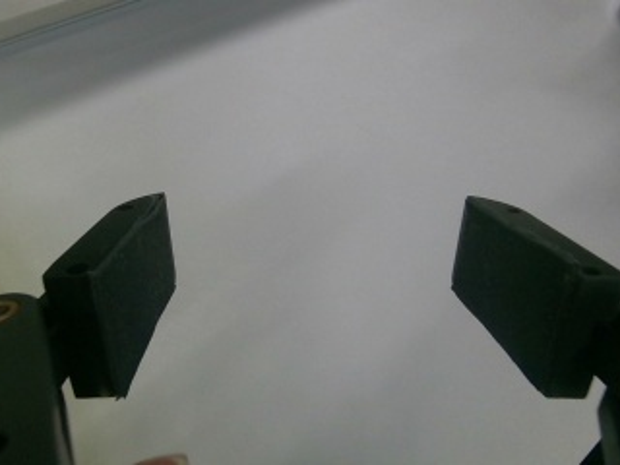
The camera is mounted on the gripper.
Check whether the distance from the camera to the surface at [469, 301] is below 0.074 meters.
No
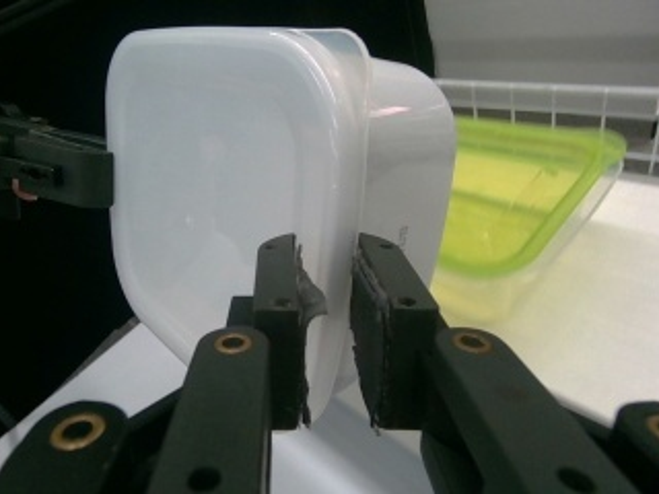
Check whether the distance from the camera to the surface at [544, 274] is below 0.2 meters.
No
